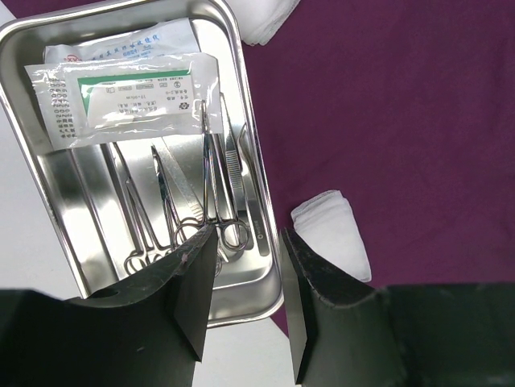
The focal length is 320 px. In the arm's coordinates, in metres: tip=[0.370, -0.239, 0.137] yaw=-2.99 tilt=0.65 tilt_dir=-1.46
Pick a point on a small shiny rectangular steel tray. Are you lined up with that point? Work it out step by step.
Small shiny rectangular steel tray: at (76, 181)
Spot straight below the gripper: (248, 184)
Error right in the image ≈ -0.141 m
Error up in the image ≈ 0.003 m
Image right, in the arm's axes = (cos(yaw), sin(yaw)) = (cos(-2.99), sin(-2.99)) = (-0.989, -0.151)
Image up, in the arm's axes = (-sin(yaw), cos(yaw)) = (0.151, -0.989)
Move = error right × image right + error up × image up = -0.141 × (-0.989, -0.151) + 0.003 × (0.151, -0.989) = (0.140, 0.018) m
Target = tip + move = (0.370, -0.239) + (0.140, 0.018) = (0.510, -0.221) m
Distance to move = √(0.140² + 0.018²) = 0.141 m
Lined up (within 0.02 m)? 0.141 ≥ 0.02, so no
